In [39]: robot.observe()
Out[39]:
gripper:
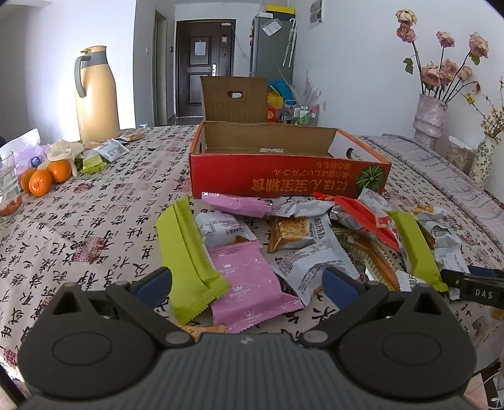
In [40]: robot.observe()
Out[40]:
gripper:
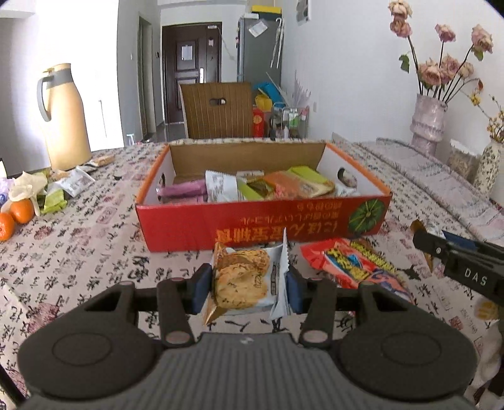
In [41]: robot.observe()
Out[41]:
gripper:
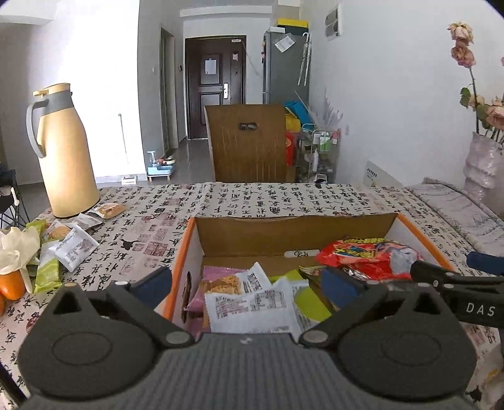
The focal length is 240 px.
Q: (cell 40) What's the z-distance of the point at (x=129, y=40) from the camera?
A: 2.161 metres
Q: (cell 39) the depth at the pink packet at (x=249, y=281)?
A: 0.194 metres
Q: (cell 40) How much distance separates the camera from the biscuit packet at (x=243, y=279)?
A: 0.133 metres
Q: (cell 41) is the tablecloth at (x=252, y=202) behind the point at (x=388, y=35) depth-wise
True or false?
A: false
